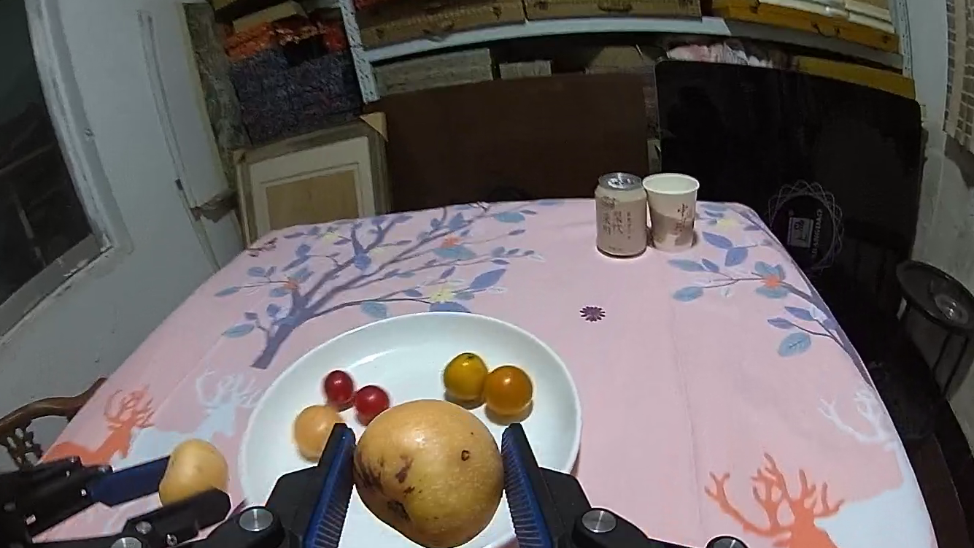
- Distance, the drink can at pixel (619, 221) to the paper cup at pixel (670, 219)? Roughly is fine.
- approx 6 cm
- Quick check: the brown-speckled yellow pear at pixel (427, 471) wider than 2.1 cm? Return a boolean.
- true
